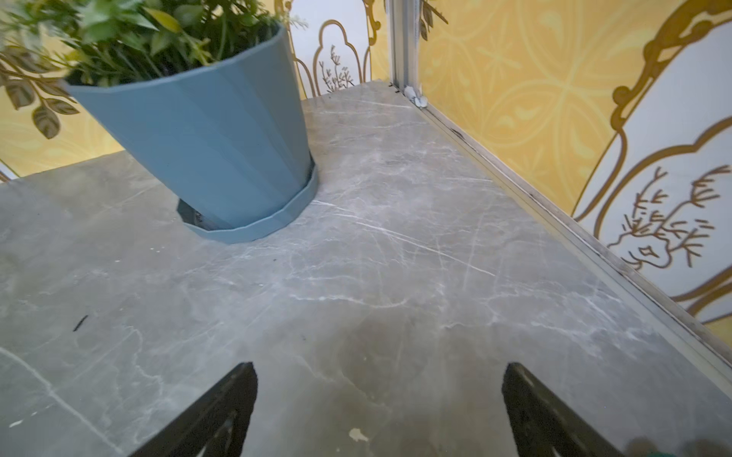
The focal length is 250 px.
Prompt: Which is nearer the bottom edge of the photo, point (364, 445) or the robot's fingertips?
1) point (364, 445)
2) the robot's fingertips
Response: 1)

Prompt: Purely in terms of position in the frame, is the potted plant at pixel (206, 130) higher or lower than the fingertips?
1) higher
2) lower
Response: 1)

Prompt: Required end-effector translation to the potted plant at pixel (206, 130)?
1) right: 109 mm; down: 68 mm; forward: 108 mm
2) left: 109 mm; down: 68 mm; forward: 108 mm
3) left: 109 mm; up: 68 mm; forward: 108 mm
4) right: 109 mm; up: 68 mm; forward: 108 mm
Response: 3)

